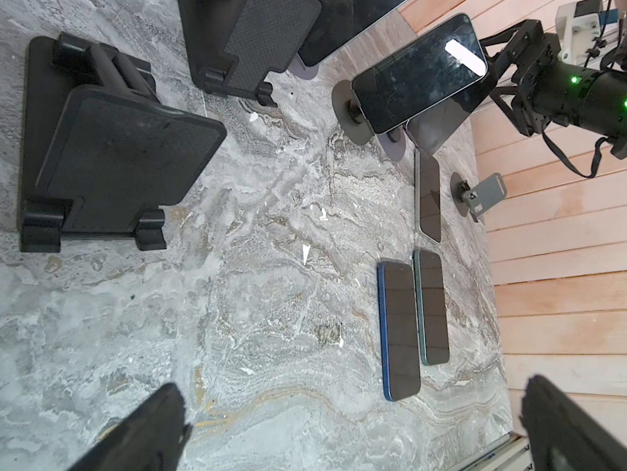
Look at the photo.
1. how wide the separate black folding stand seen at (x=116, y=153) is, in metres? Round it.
0.10 metres
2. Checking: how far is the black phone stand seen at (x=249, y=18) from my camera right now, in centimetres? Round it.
26 centimetres
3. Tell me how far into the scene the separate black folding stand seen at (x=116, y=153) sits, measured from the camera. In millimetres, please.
169 millimetres
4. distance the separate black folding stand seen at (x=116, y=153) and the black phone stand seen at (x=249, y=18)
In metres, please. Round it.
0.14 metres
